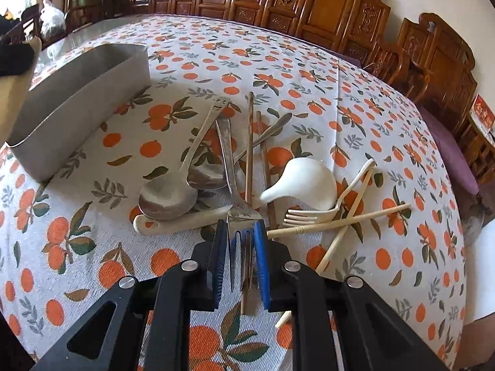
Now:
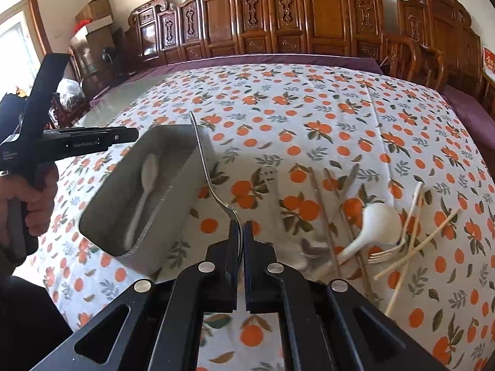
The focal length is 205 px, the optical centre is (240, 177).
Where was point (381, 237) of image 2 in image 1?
[307, 195]
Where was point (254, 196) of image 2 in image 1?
[169, 120]
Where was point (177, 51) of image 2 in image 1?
[167, 3]
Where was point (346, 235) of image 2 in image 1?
[263, 182]
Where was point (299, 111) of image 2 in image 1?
[254, 63]
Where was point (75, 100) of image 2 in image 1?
[55, 31]
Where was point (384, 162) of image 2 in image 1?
[333, 129]
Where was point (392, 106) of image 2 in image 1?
[360, 92]
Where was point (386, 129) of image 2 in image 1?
[345, 104]
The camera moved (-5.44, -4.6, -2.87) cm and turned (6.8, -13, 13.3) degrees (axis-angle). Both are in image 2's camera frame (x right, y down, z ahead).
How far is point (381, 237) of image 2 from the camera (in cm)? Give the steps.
In image 1: (307, 195)
Lens distortion: too large to triangulate
Depth ≈ 16.4 cm
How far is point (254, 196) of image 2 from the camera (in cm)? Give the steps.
In image 1: (169, 120)
Lens distortion: too large to triangulate
Depth ≈ 24.9 cm
